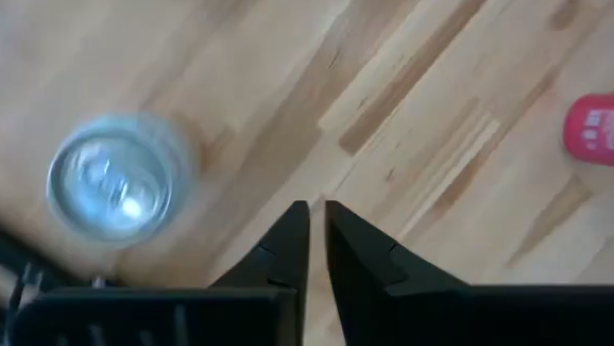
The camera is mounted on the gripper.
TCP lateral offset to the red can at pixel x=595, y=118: 0.253 meters right.
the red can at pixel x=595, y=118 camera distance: 0.292 meters.
